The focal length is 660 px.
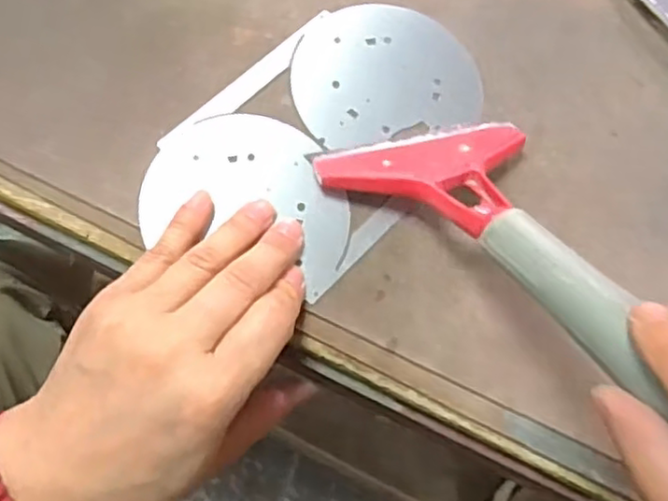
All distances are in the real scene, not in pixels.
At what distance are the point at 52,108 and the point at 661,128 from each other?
1.004 ft

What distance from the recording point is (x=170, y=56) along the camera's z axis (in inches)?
12.58

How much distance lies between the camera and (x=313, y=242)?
30.9cm

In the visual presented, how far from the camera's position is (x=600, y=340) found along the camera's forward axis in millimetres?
245

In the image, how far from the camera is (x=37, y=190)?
0.294m

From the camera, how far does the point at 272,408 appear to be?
0.970 ft

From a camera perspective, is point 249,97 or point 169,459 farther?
point 249,97

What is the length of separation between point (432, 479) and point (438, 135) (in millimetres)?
533

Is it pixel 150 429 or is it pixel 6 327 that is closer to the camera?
pixel 150 429

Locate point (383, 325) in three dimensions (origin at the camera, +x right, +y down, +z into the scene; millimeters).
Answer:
(20, 31, 307)

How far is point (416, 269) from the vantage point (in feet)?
1.039

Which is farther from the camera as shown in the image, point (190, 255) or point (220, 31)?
point (220, 31)

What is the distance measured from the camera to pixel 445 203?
29.4 centimetres

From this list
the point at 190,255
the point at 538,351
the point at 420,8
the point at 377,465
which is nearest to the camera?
the point at 190,255

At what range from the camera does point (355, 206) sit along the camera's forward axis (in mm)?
317

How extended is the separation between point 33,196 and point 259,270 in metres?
0.116

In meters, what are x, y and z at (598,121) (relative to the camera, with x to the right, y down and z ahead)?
(0.130, -0.067, 0.357)

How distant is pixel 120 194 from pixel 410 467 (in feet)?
1.856

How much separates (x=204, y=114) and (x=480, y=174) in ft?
0.427

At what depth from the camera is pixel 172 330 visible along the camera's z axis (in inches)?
9.73

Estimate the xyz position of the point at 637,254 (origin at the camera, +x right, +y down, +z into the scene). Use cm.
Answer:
(13.6, -0.1, 33.8)

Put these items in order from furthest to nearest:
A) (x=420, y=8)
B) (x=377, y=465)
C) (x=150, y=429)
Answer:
(x=377, y=465), (x=420, y=8), (x=150, y=429)

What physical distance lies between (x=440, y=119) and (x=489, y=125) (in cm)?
2.3
